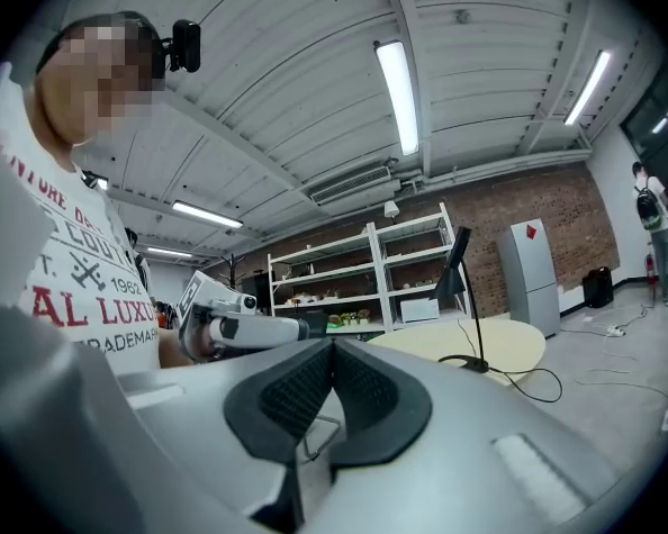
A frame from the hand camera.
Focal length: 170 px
> what depth is the spot at 314,215 at
Answer in m. Round it.
3.5 meters
> Would you say the spot at 485,255 is behind the spot at 424,200, depth-wise, from the camera's view? Write 1 for yes and 0 for no.
0
> Can you tell how far the spot at 354,155 is from the camera? Answer in m. Round it.
2.0 meters
> How long would a straight line from the spot at 424,200 to the spot at 454,133 be? Answer in m. Round it.
1.2 meters
